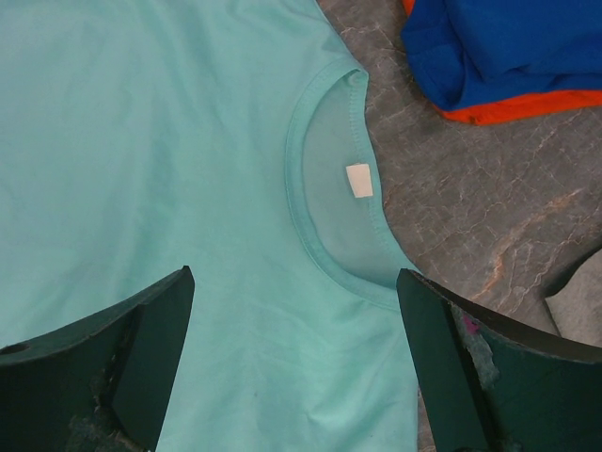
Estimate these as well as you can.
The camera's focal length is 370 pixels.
From the viewpoint of the camera, is the white tag to the right or left of the teal cloth at pixel (176, 134)?
=> right
Picture the gripper moving 3 inches forward the way it points: would its fingertips end up short of the white tag?
=> yes
Would moving the gripper ahead by 9.1 inches carry its fingertips past the teal cloth at pixel (176, 134)?
=> yes
